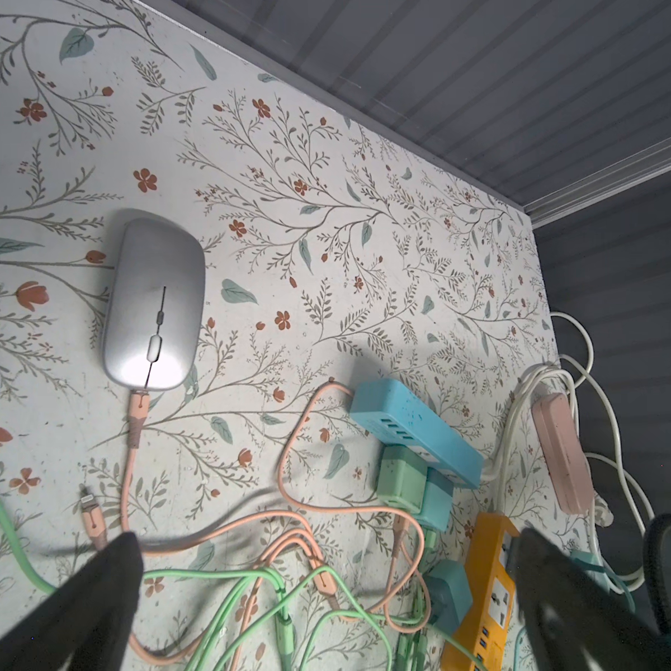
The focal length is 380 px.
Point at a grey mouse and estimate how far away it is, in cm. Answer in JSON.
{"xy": [159, 285], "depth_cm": 24.0}
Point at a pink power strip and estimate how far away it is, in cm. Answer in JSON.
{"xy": [554, 425], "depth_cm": 56.3}
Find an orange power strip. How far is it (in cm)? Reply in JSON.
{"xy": [480, 634], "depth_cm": 35.8}
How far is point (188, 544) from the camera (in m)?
0.240
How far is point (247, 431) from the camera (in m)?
0.284
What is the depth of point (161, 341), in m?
0.236
